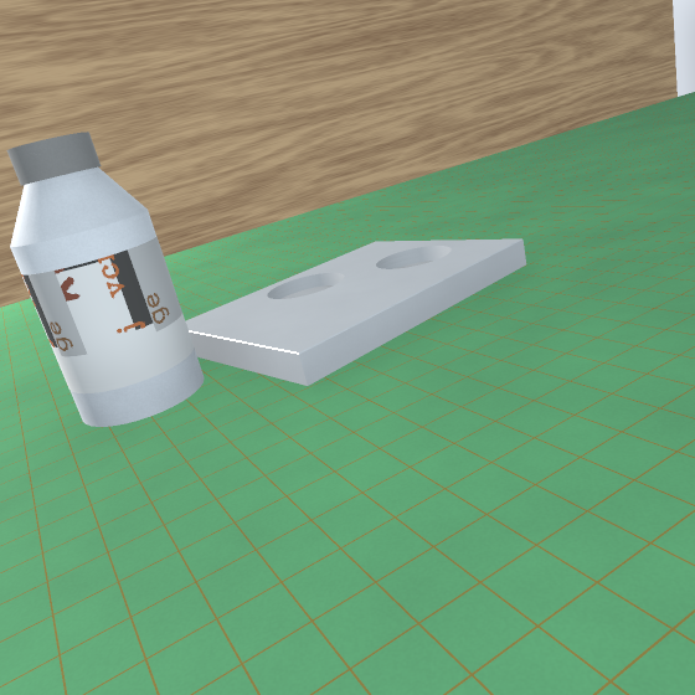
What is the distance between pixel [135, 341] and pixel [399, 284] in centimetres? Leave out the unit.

12.1

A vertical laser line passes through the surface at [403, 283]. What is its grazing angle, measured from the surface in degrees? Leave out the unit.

90

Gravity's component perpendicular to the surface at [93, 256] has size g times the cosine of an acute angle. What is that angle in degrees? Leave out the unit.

89

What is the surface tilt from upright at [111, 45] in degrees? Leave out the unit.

0

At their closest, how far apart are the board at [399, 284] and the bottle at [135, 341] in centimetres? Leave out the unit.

1.0

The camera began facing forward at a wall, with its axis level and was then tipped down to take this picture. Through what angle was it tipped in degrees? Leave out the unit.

20

